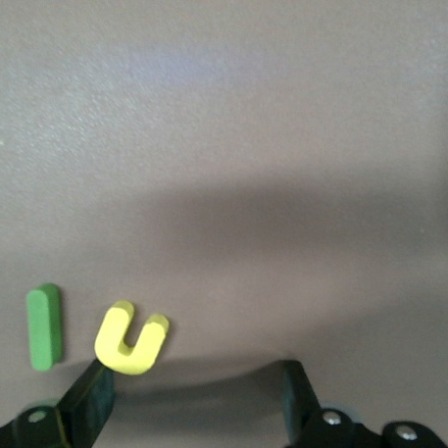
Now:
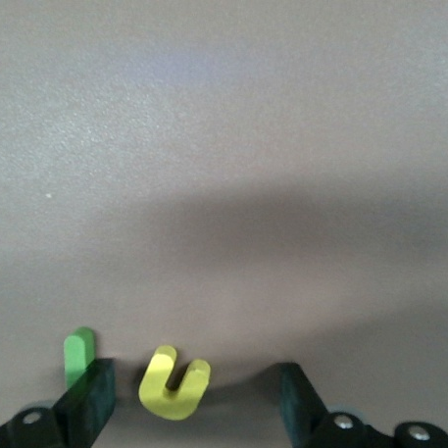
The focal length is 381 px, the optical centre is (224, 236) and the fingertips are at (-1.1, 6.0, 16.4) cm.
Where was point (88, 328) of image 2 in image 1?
[54, 285]
